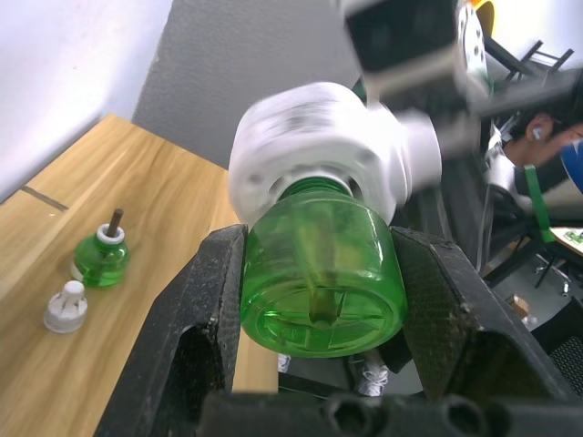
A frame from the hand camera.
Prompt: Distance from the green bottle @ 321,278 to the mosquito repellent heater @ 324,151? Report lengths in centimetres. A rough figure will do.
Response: 5

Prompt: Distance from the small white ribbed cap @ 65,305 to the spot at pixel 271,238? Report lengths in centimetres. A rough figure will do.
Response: 18

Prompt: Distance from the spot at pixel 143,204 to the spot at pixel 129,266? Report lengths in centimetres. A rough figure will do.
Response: 8

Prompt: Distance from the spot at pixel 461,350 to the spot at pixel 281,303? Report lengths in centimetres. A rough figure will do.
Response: 4

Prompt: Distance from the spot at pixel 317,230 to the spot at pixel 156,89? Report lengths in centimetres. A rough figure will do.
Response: 56

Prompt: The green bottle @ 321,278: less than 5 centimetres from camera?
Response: no

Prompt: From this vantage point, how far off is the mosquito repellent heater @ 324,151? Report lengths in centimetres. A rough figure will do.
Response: 11

